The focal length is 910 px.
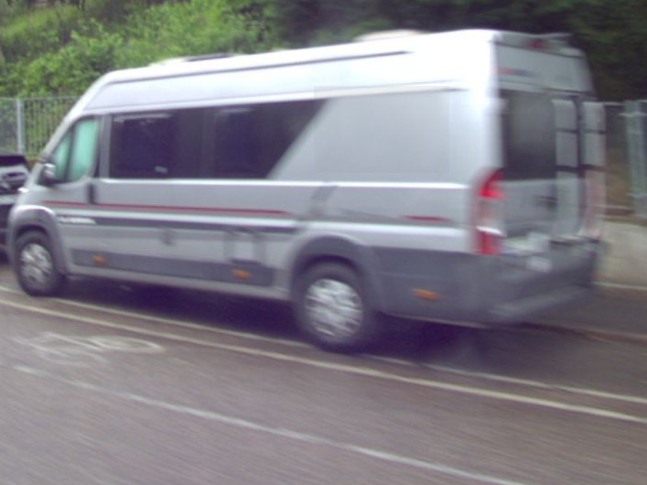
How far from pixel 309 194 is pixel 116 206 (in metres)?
2.38

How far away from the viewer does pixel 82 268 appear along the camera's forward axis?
9.43 metres

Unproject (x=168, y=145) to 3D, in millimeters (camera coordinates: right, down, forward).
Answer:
(-1477, -903, 8607)

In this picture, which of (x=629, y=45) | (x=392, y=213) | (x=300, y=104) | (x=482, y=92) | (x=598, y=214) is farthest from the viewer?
(x=629, y=45)

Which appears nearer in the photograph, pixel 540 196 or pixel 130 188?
pixel 540 196

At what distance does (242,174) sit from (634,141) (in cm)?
435

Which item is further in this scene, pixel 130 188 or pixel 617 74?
pixel 617 74

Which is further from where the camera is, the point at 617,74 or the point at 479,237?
the point at 617,74

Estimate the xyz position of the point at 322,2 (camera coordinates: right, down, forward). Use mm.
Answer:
(-15, -3080, 12036)

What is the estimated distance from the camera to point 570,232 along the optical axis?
25.2 ft

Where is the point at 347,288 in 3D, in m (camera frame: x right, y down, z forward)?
(0.17, 0.35, 7.52)

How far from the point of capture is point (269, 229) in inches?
307

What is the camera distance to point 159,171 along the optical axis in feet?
28.5

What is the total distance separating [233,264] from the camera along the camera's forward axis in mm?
8110

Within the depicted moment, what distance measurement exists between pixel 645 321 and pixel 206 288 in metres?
3.85

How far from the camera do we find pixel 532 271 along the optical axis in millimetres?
7391

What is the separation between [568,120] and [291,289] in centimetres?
254

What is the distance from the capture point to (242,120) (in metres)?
8.03

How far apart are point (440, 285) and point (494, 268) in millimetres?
411

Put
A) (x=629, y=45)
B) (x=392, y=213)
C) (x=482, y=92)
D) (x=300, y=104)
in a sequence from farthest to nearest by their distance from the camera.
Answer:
(x=629, y=45)
(x=300, y=104)
(x=392, y=213)
(x=482, y=92)

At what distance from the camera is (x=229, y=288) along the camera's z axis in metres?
8.25

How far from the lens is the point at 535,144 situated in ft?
24.3

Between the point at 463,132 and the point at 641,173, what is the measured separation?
13.0ft
